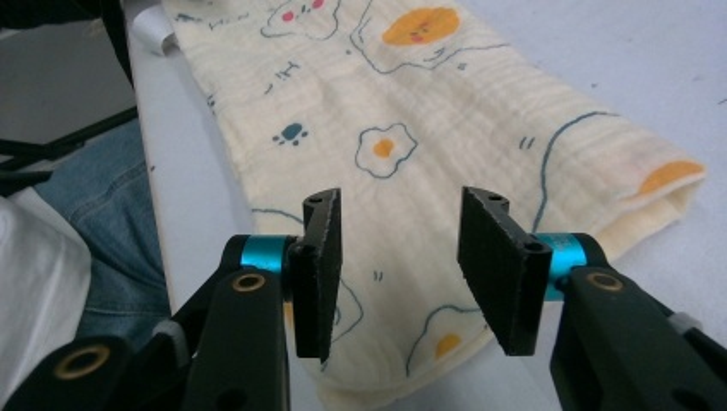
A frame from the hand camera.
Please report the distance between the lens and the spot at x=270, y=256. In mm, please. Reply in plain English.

From the viewpoint of this photo, the spot at x=270, y=256 is 76 mm away.

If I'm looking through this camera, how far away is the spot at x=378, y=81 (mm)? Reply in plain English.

The distance from the camera to the spot at x=378, y=81 is 179 mm.

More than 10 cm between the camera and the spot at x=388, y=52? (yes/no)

Yes

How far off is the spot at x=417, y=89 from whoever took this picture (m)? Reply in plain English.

The estimated depth of the spot at x=417, y=89 from the camera is 0.164 m.

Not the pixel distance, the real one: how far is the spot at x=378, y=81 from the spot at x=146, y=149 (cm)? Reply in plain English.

Measured in 3D, the distance from the spot at x=378, y=81 to the spot at x=146, y=149 is 13.3 cm.

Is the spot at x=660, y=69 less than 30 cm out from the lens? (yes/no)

Yes

